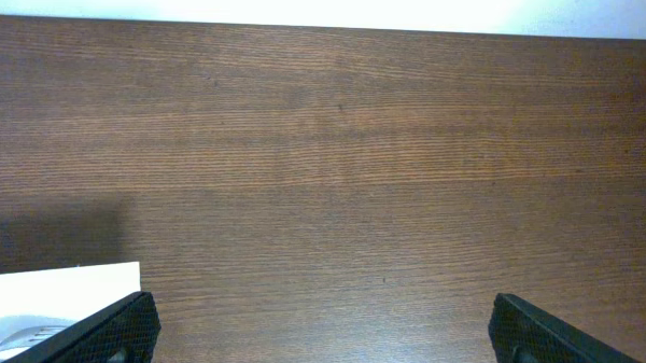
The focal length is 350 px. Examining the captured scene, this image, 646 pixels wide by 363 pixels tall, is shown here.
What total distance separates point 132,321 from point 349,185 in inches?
9.52

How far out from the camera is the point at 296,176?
30.7cm

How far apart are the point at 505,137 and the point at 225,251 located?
0.29 meters

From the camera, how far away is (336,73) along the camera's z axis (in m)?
0.33

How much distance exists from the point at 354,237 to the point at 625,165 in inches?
11.79

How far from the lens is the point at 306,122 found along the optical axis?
315 mm

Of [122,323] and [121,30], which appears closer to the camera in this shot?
[122,323]

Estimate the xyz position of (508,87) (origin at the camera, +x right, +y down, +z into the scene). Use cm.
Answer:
(18.8, -9.5, 35.4)

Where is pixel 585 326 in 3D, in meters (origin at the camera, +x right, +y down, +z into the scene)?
(0.248, 0.138, 0.329)

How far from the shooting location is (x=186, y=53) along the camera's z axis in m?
0.31

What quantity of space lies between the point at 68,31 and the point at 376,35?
0.897 feet

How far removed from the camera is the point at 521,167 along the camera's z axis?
343mm

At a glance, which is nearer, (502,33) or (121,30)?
(121,30)

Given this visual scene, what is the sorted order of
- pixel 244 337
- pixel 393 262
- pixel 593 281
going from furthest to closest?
1. pixel 593 281
2. pixel 393 262
3. pixel 244 337

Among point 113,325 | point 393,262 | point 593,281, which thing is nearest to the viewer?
point 113,325

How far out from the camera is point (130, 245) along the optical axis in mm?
278

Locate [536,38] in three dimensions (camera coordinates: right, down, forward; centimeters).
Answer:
(22.5, -15.1, 36.7)

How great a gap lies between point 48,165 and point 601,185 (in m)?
0.51

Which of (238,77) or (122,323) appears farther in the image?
(238,77)

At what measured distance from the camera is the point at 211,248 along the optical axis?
0.29 meters

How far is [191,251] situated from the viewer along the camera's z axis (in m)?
0.28

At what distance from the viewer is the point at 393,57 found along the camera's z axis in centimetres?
33.8

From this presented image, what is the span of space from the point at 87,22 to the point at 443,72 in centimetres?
32.7
